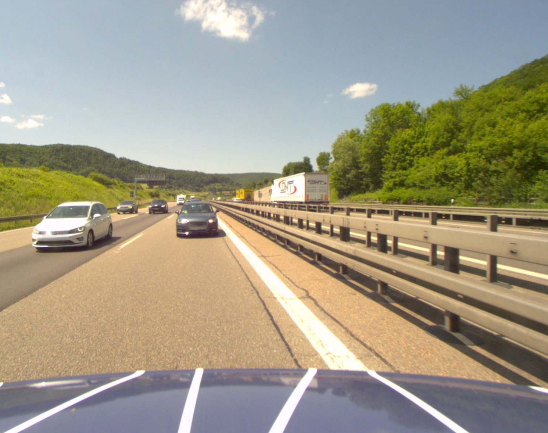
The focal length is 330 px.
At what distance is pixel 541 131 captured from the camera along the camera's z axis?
28277 mm

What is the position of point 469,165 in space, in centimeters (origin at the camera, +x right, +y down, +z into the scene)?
(1553, -436, 3225)

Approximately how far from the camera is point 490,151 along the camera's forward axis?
30.4 m

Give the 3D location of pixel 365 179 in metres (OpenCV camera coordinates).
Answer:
(12.02, -5.40, 51.49)

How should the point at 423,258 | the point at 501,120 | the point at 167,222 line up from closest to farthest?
the point at 423,258
the point at 167,222
the point at 501,120

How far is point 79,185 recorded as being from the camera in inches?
1967

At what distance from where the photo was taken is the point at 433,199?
36.8m

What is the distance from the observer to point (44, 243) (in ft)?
28.3

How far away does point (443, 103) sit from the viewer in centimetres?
4585

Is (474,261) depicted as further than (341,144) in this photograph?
No

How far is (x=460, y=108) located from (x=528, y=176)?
19594mm

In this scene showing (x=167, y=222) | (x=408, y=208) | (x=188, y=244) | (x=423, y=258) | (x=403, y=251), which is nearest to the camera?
(x=423, y=258)

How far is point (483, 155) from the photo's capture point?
3187 centimetres

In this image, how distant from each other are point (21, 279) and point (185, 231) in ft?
20.9

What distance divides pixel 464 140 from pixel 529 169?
1554cm

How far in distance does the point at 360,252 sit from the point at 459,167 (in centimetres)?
2758

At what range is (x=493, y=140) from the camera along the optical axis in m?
30.5

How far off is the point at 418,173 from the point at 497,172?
926cm

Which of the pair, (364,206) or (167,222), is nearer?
(167,222)

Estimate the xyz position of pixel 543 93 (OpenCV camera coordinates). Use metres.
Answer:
(21.33, -10.29, 33.00)

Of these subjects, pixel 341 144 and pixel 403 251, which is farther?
pixel 341 144

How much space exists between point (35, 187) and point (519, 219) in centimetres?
4116

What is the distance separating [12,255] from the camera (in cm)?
932
